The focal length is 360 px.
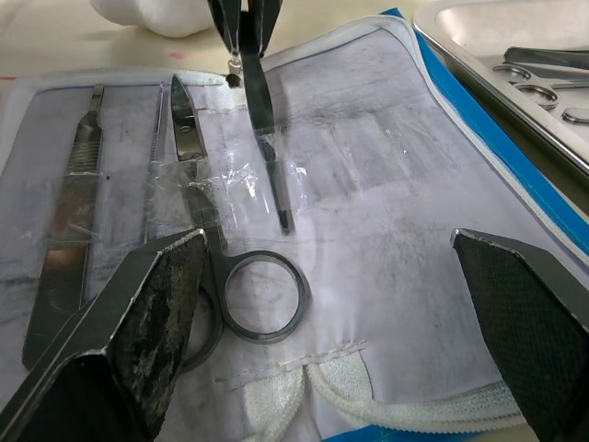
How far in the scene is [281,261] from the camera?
0.326 feet

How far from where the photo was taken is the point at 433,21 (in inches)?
7.27

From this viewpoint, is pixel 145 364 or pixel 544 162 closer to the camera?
pixel 145 364

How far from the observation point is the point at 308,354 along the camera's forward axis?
3.32 inches

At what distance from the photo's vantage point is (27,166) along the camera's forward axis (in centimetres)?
11.6

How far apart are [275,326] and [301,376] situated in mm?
14

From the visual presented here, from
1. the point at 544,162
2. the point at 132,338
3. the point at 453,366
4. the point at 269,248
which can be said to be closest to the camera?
the point at 132,338

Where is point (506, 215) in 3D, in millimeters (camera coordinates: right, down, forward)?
(62, -1, 105)

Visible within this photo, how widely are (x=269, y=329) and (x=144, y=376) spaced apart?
3.3 cm

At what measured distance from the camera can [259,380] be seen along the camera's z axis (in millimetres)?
80

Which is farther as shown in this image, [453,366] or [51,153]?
[51,153]

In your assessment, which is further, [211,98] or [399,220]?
[211,98]

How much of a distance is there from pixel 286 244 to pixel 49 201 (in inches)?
2.86

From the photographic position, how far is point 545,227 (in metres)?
0.101

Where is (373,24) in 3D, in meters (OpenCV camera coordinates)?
(0.035, -0.087, 0.162)

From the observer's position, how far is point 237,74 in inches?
5.97

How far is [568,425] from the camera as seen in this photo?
0.058 meters

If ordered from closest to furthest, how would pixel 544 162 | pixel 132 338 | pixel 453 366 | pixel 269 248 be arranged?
1. pixel 132 338
2. pixel 453 366
3. pixel 269 248
4. pixel 544 162

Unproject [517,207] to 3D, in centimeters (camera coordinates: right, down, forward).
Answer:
(6.6, -0.3, 10.6)

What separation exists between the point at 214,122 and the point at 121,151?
0.035 m

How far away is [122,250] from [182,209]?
0.80 inches

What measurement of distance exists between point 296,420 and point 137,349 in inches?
1.42

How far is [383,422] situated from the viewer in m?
0.073
